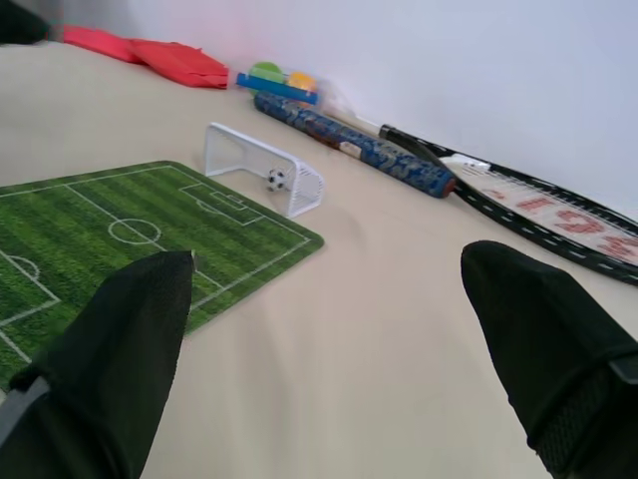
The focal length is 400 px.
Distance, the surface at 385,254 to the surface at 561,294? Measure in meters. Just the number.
0.272
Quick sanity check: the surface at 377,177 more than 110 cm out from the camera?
no
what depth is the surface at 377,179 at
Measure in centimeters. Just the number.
53.8
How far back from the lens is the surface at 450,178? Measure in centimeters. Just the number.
50.7
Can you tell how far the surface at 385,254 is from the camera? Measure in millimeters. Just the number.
340
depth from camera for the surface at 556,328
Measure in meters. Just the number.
0.066
